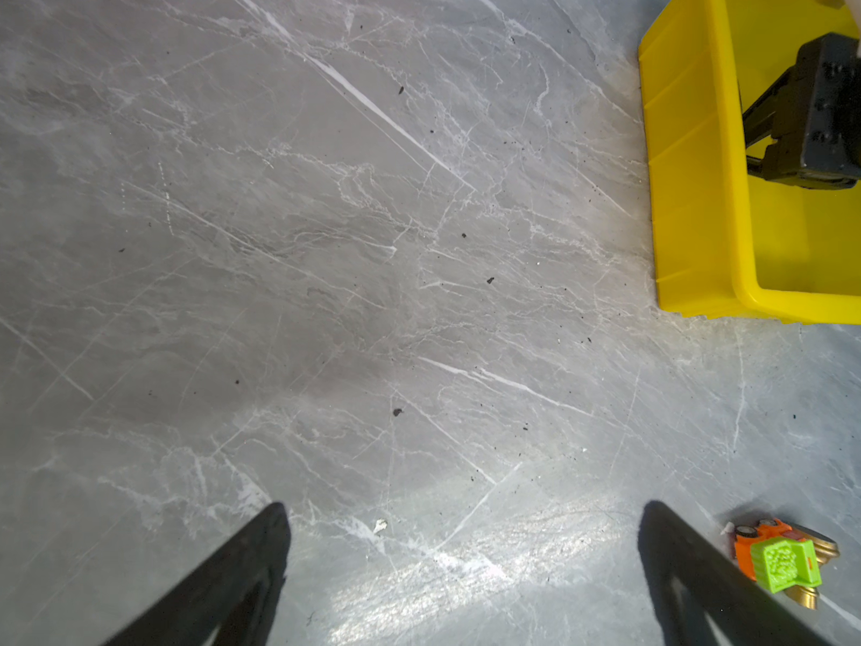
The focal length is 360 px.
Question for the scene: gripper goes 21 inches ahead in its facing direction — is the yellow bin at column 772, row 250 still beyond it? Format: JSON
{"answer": false}

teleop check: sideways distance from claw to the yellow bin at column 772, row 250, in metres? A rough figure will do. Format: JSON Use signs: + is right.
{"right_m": 0.25}

